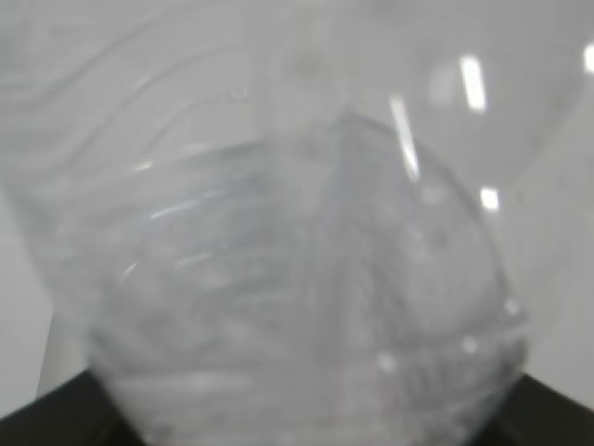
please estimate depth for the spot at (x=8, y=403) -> Looks like 34.1 centimeters.
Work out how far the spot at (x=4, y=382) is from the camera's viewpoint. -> I'd say 33.7 centimeters.
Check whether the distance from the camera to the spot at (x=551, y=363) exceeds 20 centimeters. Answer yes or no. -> yes
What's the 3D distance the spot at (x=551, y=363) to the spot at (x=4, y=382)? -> About 37.5 centimeters apart.
